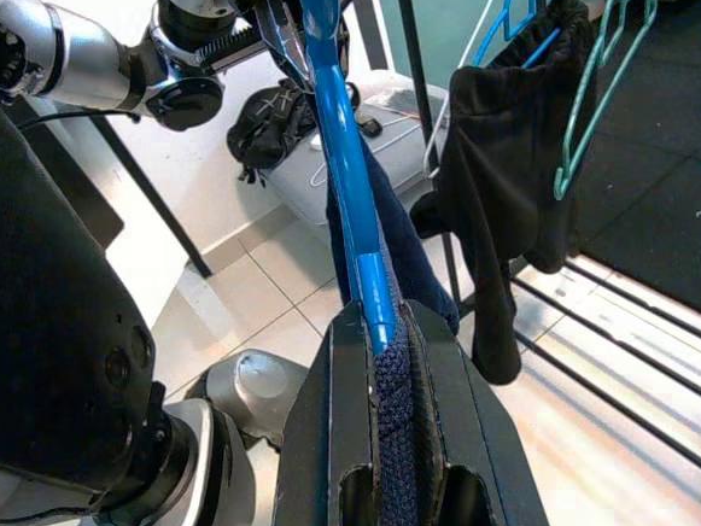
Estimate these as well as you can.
### How far into the scene is the spot at (654, 515), counting from the camera, in centimeters? Answer in JSON.
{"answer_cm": 84.6}

### what depth is the spot at (669, 401) at
Measure in centimeters. Answer in JSON.
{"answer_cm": 94.1}

### Along the viewing direction, how far away is the spot at (415, 520), in centimeters? Answer in JSON.
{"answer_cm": 7.1}

### what is distance of the spot at (454, 518) to the camera
Measure in centimeters. Answer in JSON.
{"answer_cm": 6.9}

